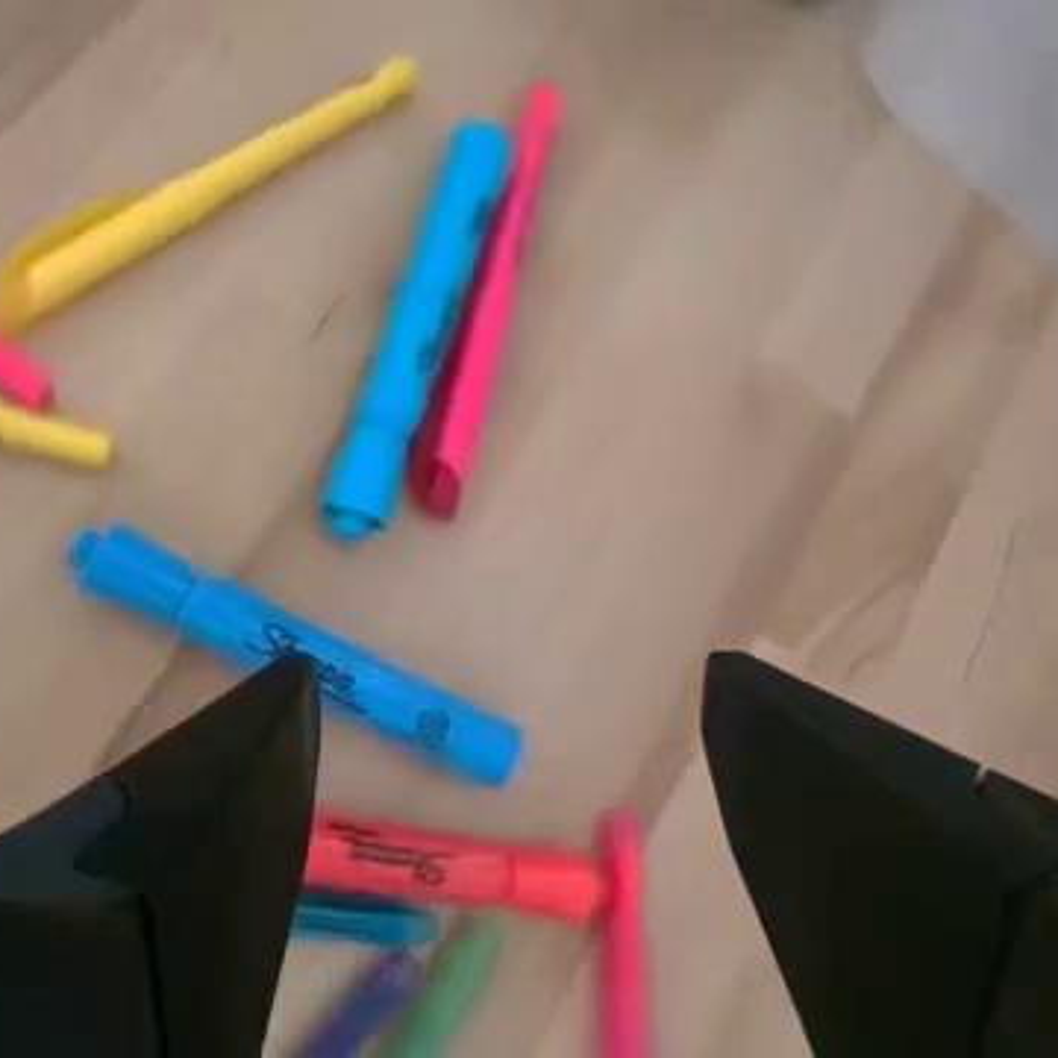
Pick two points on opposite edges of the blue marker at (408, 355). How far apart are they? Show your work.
Real size ≈ 12.3 cm
Edges: (346, 539), (487, 124)
Size in pixels = √((487 - 346)² + (539 - 124)²) = 438 px
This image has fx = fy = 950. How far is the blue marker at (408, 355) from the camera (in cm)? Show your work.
Distance from the camera = focal length · real size / size in pixels = 950 · 12.3 / 438 = 26.7 cm
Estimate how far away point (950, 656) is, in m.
0.314
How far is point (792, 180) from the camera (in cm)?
31.8
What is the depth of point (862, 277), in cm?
32.2
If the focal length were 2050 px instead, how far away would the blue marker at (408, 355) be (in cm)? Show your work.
Distance from the camera = focal length · real size / size in pixels = 2050 · 12.3 / 438 = 57.6 cm
